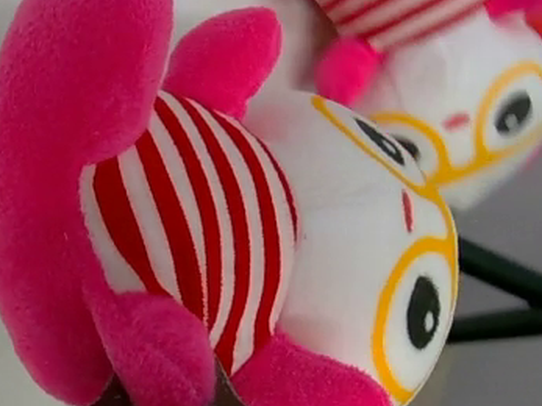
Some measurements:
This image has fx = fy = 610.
At which pixel can you see a striped toy, and how far away, in centimeters?
(205, 255), 13 cm
Is pixel (480, 192) in excess of 30 cm from the lens? True or false?
true
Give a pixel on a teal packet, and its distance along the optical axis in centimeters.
not visible
distance from pixel (464, 192) to pixel (146, 192)? Roughly is fine.
roughly 27 cm
